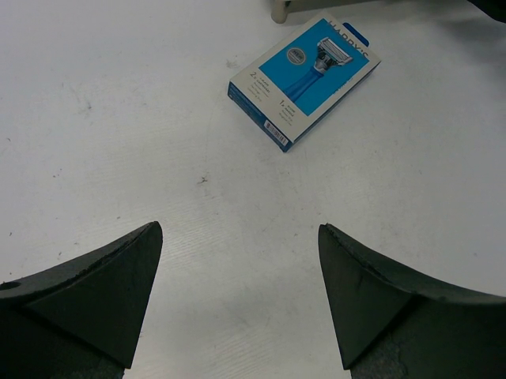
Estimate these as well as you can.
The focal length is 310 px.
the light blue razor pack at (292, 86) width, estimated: 111 mm
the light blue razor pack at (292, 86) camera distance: 396 mm
